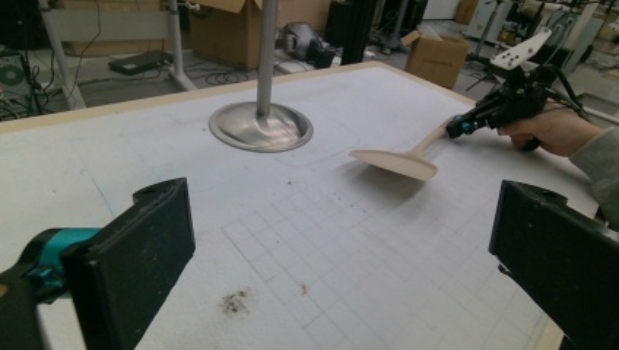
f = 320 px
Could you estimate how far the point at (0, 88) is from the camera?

1.270 m.

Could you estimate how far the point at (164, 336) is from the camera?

0.213 m.

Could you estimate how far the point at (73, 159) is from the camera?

0.344 m.

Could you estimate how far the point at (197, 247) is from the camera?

0.276 m.

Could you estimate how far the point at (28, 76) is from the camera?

1.327 m.

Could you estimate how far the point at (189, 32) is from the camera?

2.421 m.

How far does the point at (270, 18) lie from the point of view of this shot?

0.380 m.

